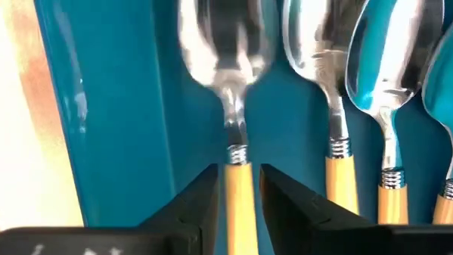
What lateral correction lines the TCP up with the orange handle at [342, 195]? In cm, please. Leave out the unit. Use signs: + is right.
4.7
